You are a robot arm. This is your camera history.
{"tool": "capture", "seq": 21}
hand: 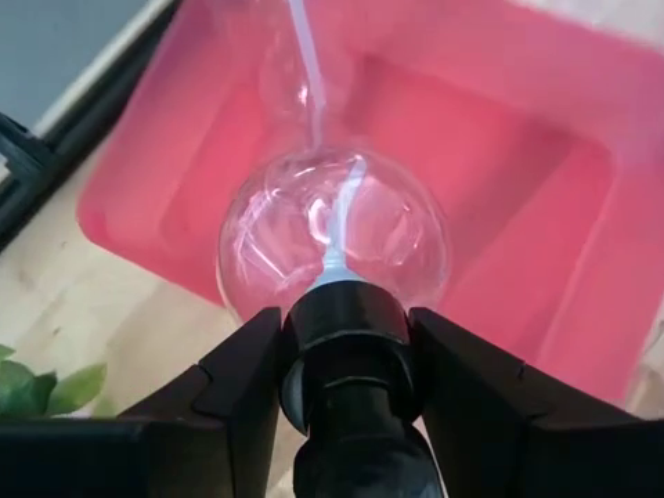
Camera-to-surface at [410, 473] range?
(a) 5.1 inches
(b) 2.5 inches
b
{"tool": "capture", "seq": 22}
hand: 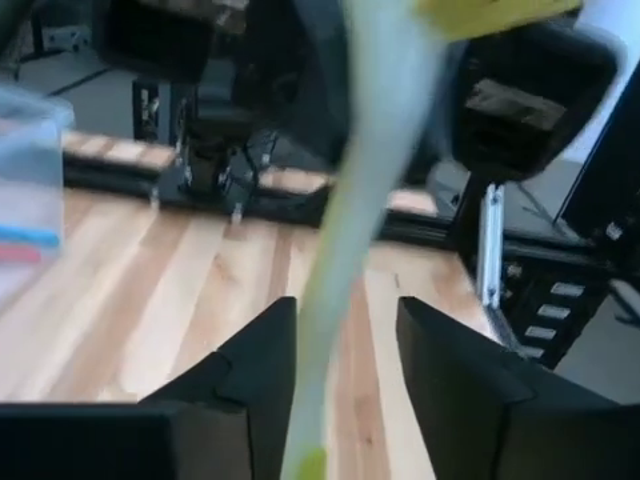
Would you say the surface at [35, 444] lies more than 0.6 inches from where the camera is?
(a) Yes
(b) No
a
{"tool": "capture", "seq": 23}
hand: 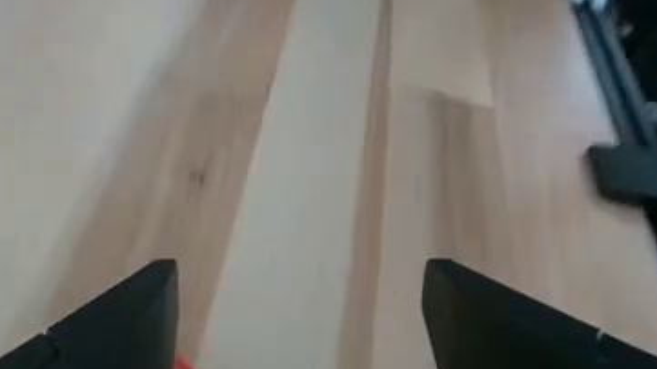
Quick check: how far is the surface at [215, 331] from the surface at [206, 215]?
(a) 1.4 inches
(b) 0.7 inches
a
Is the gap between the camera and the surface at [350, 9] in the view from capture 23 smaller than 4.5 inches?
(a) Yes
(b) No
b
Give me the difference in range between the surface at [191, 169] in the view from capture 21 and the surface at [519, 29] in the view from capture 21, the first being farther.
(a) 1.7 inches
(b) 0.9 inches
a
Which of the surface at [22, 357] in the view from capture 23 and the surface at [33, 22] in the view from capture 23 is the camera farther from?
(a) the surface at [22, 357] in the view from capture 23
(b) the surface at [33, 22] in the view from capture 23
b
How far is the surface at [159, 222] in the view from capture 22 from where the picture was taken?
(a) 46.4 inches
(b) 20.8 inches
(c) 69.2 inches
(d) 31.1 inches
b
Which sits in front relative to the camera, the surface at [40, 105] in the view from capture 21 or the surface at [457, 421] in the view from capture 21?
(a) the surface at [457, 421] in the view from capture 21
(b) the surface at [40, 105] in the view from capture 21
a
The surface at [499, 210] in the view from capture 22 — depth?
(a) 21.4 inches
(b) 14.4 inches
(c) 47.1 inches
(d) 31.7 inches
a
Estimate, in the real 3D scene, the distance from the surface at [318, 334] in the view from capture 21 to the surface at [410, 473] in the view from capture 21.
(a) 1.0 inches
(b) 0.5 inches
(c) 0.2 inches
a
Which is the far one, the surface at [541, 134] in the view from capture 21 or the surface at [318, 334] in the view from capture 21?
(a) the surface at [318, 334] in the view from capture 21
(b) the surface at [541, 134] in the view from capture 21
b
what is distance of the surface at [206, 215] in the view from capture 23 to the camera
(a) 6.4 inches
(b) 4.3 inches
a
